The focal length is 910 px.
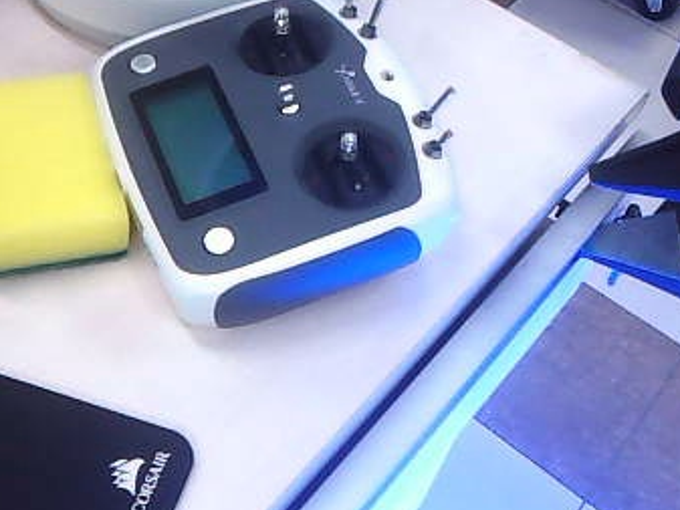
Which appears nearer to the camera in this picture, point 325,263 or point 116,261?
point 325,263

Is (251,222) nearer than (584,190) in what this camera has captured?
Yes

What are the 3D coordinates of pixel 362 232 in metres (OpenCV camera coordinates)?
(0.010, -0.010, 0.413)

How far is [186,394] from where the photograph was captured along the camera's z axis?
16.30 inches

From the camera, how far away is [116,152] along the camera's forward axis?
0.441 metres

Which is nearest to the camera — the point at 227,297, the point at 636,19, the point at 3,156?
the point at 227,297

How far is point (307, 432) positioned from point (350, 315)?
66 millimetres

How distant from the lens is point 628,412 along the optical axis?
1.315 m

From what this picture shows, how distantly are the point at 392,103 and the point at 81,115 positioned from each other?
0.510ft

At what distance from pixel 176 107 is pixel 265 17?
0.072 m

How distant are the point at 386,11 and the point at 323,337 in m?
0.241

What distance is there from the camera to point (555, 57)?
0.572 m

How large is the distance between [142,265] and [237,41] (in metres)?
0.126

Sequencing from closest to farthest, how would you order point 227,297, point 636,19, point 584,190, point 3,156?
point 227,297, point 3,156, point 584,190, point 636,19

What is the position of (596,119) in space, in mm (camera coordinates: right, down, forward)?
(150, -79, 545)

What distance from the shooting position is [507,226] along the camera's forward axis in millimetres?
491

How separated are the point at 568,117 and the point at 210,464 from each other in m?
0.295

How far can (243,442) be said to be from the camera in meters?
0.404

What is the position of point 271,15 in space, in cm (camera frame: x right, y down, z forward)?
(-3.6, -12.6, 48.0)

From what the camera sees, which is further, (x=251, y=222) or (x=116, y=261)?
(x=116, y=261)

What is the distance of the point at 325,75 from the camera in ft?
1.508

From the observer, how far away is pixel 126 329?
1.410 feet

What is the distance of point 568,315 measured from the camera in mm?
1398
